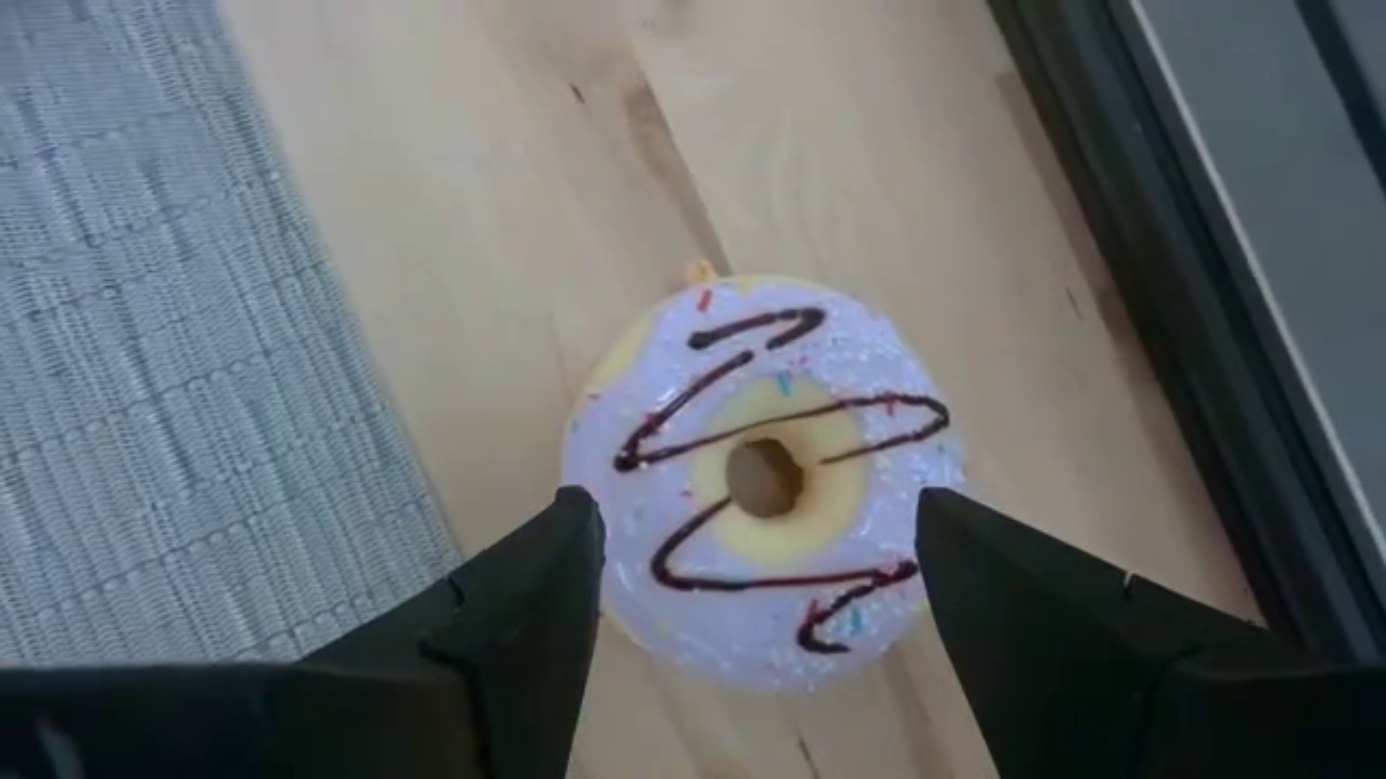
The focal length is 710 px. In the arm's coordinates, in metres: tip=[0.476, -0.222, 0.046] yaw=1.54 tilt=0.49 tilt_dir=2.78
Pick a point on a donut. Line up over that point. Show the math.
Donut: pixel (763, 377)
Going straight down, the gripper lands at: (725, 504)
Gap right in the picture ≈ 0.008 m
Gap up in the picture ≈ 0.025 m
Picture right, in the arm's axes = (cos(yaw), sin(yaw)) = (cos(1.54), sin(1.54)) = (0.031, 1.000)
Picture up, in the arm's axes = (-sin(yaw), cos(yaw)) = (-1.000, 0.031)
Move = gap right × picture right + gap up × picture up = 0.008 × (0.031, 1.000) + 0.025 × (-1.000, 0.031) = (-0.025, 0.009) m
Target = tip + move = (0.476, -0.222) + (-0.025, 0.009) = (0.451, -0.213) m
Length of the move = √((-0.025)² + 0.009²) = 0.027 m
Lined up to begin with (within 0.02 m)? 0.027 ≥ 0.02, so no
